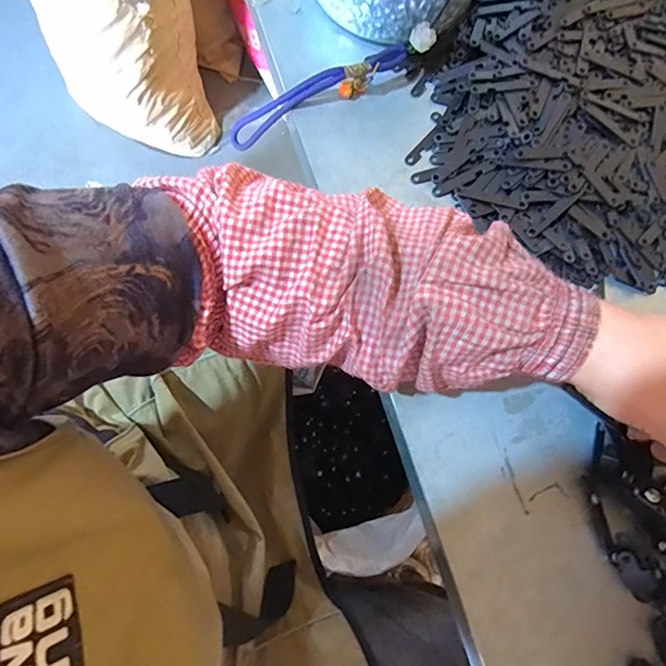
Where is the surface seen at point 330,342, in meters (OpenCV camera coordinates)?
(-0.001, 0.006, 0.271)

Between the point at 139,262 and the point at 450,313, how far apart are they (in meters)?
0.150

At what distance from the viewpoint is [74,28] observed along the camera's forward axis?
1003mm

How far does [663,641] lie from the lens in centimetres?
28.0

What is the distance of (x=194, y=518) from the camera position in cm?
41.4

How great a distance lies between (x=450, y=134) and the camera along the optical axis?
35.6 cm

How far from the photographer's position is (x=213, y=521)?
44.1 cm

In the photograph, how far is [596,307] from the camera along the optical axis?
0.794ft

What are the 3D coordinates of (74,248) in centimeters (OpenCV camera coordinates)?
(-11.1, -3.6, 20.0)

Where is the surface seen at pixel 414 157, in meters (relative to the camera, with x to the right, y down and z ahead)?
(0.062, -0.135, 0.357)

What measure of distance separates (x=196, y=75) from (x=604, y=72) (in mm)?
1092

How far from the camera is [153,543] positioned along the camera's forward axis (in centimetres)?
24.7

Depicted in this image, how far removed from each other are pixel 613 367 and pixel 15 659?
0.288m

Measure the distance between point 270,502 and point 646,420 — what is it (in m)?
0.411

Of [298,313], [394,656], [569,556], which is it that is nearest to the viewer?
[298,313]

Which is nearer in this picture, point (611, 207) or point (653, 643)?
point (653, 643)

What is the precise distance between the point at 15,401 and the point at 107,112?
1235 mm

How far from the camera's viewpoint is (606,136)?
0.349 metres

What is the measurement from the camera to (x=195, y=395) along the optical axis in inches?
18.96

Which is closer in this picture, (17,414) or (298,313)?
(17,414)

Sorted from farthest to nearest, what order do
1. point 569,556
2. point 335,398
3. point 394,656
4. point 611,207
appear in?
1. point 335,398
2. point 394,656
3. point 611,207
4. point 569,556

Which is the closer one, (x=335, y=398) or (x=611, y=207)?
(x=611, y=207)

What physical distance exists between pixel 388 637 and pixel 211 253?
1.393 feet
